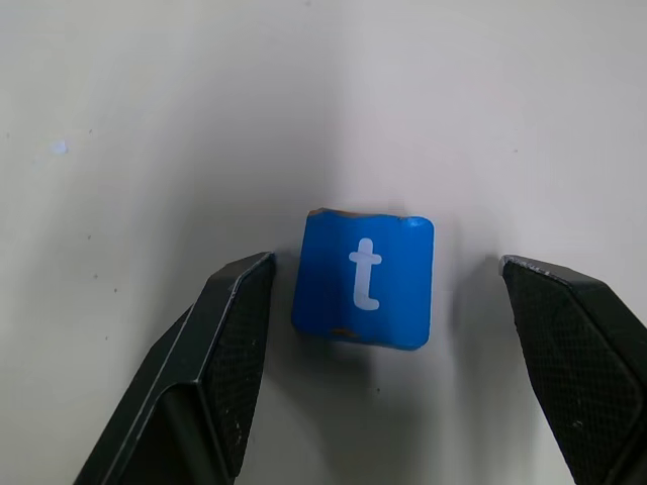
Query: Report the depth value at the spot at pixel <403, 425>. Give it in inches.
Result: 3.7 inches.
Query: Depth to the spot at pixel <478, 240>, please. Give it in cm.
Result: 11.1 centimetres from the camera.
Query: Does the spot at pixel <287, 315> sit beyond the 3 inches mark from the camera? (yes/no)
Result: yes
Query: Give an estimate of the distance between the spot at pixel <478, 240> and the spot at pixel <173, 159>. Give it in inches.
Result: Best guess: 3.6 inches.
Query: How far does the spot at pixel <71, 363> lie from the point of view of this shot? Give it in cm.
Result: Looks like 9.6 centimetres.
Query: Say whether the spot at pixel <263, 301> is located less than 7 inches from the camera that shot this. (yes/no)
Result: yes
